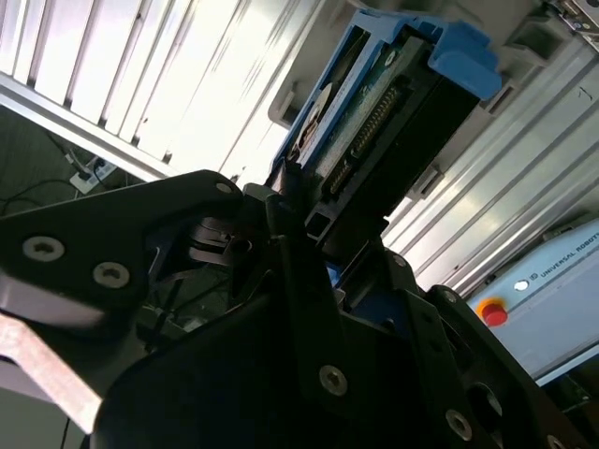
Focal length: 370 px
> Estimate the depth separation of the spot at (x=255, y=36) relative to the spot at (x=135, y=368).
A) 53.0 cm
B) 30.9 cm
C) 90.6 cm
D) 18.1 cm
B)
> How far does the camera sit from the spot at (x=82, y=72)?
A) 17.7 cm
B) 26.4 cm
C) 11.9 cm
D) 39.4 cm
D)
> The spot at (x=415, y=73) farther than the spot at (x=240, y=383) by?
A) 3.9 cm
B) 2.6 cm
A)
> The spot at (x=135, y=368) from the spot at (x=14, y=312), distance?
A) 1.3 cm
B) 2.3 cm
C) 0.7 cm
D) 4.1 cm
B)
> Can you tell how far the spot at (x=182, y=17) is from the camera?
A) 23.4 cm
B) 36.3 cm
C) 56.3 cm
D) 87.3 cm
B)
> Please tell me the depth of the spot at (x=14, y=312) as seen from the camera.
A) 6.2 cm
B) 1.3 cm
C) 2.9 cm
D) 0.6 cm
A)
